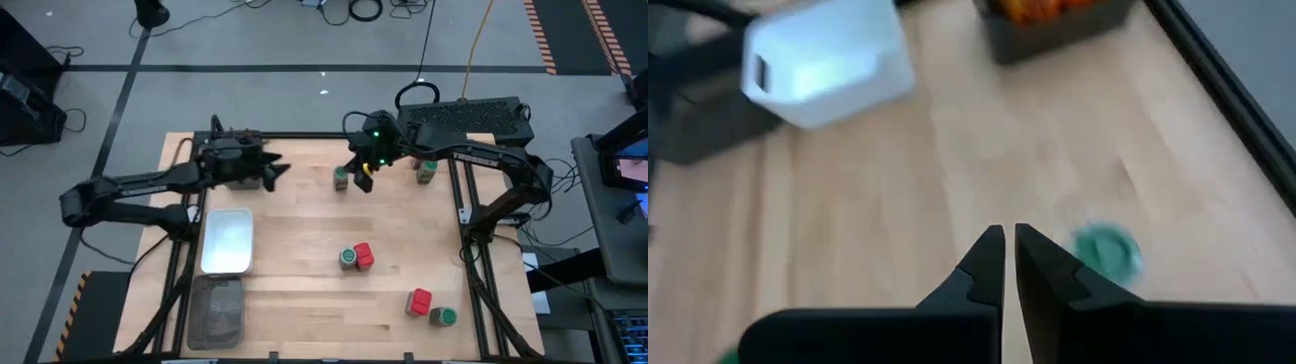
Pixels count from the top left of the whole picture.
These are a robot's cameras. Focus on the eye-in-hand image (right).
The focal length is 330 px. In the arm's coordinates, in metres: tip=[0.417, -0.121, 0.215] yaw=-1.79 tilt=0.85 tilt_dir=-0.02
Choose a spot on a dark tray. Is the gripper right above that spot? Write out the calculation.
Dark tray: at (1054, 28)
Going straight down, the gripper lands at: (1036, 311)
Error right in the image ≈ 0.047 m
Error up in the image ≈ 0.294 m
Image right, in the arm's axes = (cos(yaw), sin(yaw)) = (cos(-1.79), sin(-1.79)) = (-0.217, -0.976)
Image up, in the arm's axes = (-sin(yaw), cos(yaw)) = (0.976, -0.217)
Move = error right * image right + error up * image up = 0.047 * (-0.217, -0.976) + 0.294 * (0.976, -0.217) = (0.277, -0.110) m
Goal = tip + move = (0.417, -0.121) + (0.277, -0.110) = (0.694, -0.231) m
Distance to move = sqrt(0.277^2 + (-0.110)^2) = 0.298 m
Lined up (within 0.02 m)? 0.298 >= 0.02, so no
